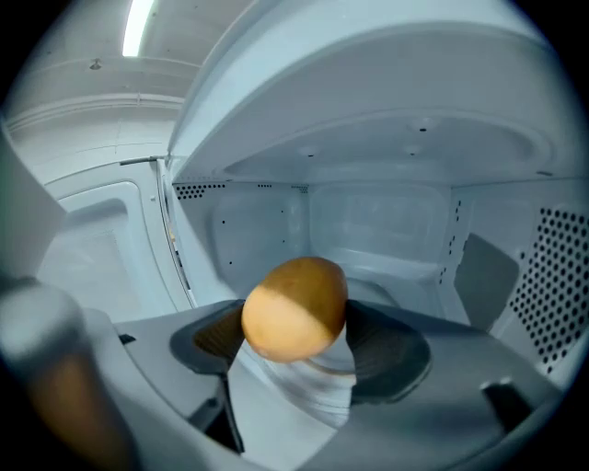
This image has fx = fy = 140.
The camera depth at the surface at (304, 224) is 0.321 metres.
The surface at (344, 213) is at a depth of 0.283 metres.
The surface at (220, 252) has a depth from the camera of 0.171 metres.
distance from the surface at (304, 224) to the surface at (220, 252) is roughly 0.199 metres
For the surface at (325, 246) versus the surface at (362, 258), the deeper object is the surface at (325, 246).
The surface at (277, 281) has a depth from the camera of 0.084 metres.
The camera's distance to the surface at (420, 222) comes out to 0.202 metres.
